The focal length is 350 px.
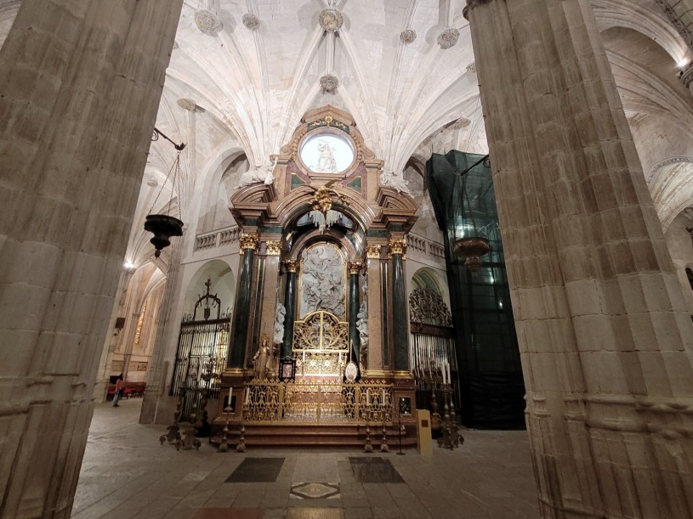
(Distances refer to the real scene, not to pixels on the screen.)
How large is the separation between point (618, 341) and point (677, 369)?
37 centimetres

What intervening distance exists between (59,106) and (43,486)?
2874mm

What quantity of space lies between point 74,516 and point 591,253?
18.3ft

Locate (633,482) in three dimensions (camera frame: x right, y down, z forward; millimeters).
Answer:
(2070, 1609, 2602)

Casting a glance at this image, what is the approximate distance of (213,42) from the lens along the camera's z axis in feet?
34.9

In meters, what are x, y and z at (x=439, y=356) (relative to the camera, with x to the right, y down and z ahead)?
(3.21, 3.33, 12.23)

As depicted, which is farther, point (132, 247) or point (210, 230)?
point (132, 247)

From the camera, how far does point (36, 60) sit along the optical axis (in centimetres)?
273

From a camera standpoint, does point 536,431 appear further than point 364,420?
No

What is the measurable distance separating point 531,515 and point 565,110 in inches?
166

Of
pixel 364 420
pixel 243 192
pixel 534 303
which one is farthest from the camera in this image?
pixel 243 192

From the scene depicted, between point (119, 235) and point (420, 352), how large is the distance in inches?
406

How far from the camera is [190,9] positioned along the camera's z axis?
9.74m

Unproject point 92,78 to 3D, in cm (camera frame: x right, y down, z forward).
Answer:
(-227, -162, 302)

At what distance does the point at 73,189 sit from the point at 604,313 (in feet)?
14.9

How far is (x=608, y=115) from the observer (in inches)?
126

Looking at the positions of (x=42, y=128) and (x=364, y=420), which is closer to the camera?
(x=42, y=128)

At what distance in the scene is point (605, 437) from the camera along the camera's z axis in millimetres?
2745

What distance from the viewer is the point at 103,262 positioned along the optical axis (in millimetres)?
2957

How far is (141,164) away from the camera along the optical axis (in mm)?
3368

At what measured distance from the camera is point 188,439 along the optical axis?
706cm

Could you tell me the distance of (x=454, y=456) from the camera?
6.73 m

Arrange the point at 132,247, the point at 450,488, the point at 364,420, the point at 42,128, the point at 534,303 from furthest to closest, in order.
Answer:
the point at 132,247 > the point at 364,420 > the point at 450,488 > the point at 534,303 > the point at 42,128
